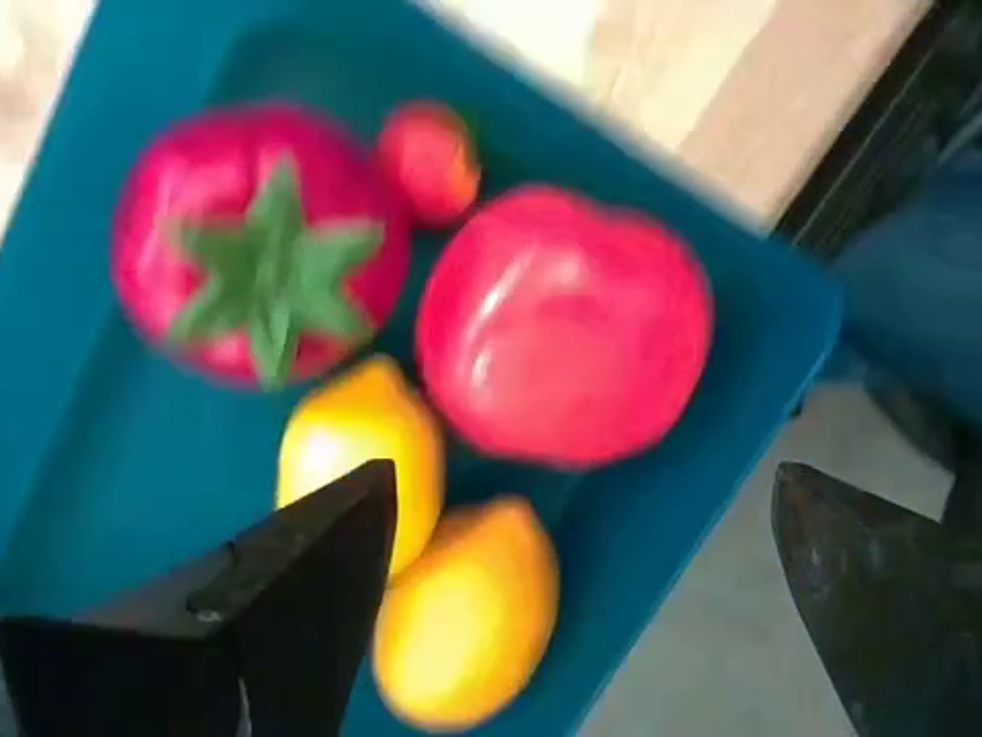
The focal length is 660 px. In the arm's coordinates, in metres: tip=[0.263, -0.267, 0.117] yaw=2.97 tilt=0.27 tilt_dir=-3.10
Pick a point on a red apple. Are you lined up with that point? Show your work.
Red apple: at (563, 324)
Spot straight below the gripper: (472, 373)
Error right in the image ~ 0.023 m
Error up in the image ~ 0.013 m
Image right, in the arm's axes = (cos(yaw), sin(yaw)) = (cos(2.97), sin(2.97)) = (-0.985, 0.171)
Image up, in the arm's axes = (-sin(yaw), cos(yaw)) = (-0.171, -0.985)
Move = error right * image right + error up * image up = 0.023 * (-0.985, 0.171) + 0.013 * (-0.171, -0.985) = (-0.025, -0.009) m
New position = tip + move = (0.263, -0.267) + (-0.025, -0.009) = (0.238, -0.276) m
Distance to move = sqrt((-0.025)**2 + (-0.009)**2) = 0.027 m
Lined up (within 0.02 m)? 0.027 >= 0.02, so no
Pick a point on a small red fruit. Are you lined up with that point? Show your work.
Small red fruit: at (432, 158)
Spot straight below the gripper: (472, 373)
Error right in the image ~ -0.005 m
Error up in the image ~ 0.054 m
Image right, in the arm's axes = (cos(yaw), sin(yaw)) = (cos(2.97), sin(2.97)) = (-0.985, 0.171)
Image up, in the arm's axes = (-sin(yaw), cos(yaw)) = (-0.171, -0.985)
Move = error right * image right + error up * image up = -0.005 * (-0.985, 0.171) + 0.054 * (-0.171, -0.985) = (-0.004, -0.054) m
New position = tip + move = (0.263, -0.267) + (-0.004, -0.054) = (0.259, -0.321) m
Distance to move = sqrt((-0.004)**2 + (-0.054)**2) = 0.054 m
Lined up (within 0.02 m)? 0.054 >= 0.02, so no
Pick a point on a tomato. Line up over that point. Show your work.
Tomato: at (262, 242)
Spot straight below the gripper: (472, 373)
Error right in the image ~ -0.048 m
Error up in the image ~ 0.036 m
Image right, in the arm's axes = (cos(yaw), sin(yaw)) = (cos(2.97), sin(2.97)) = (-0.985, 0.171)
Image up, in the arm's axes = (-sin(yaw), cos(yaw)) = (-0.171, -0.985)
Move = error right * image right + error up * image up = -0.048 * (-0.985, 0.171) + 0.036 * (-0.171, -0.985) = (0.041, -0.044) m
New position = tip + move = (0.263, -0.267) + (0.041, -0.044) = (0.304, -0.311) m
Distance to move = sqrt(0.041**2 + (-0.044)**2) = 0.060 m
Lined up to begin with (within 0.02 m)? 0.060 >= 0.02, so no
